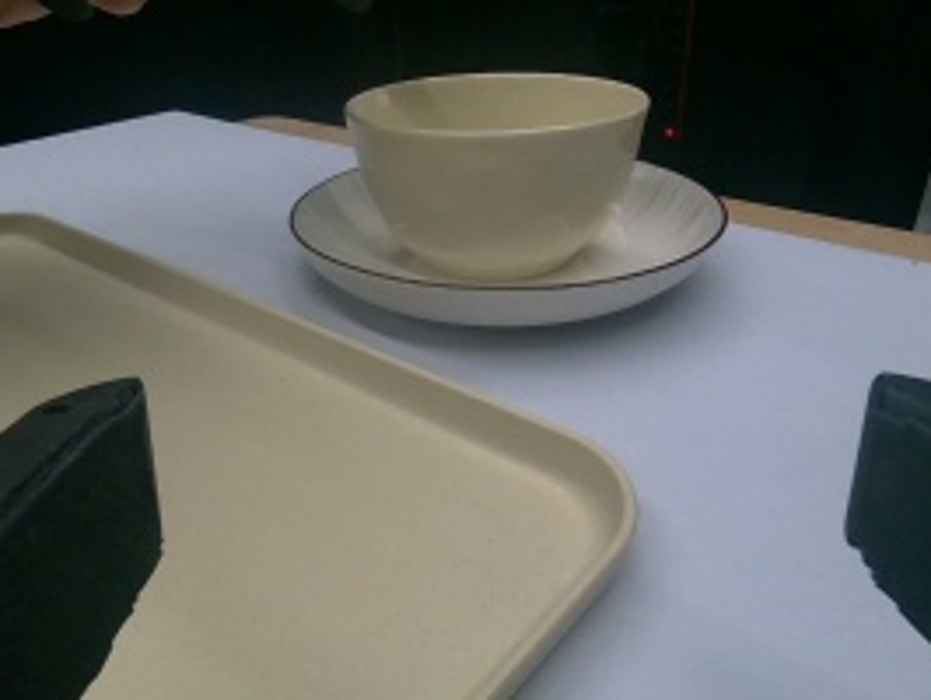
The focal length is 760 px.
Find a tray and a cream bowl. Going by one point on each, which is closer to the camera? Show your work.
Tray: at (400, 526), depth ≈ 19.4 cm
Cream bowl: at (491, 152), depth ≈ 25.9 cm
Depths: 19.4 < 25.9
Answer: tray
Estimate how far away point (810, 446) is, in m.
0.222
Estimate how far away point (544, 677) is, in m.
0.156
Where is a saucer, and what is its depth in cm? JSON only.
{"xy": [666, 225], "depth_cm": 32.9}
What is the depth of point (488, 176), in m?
0.266
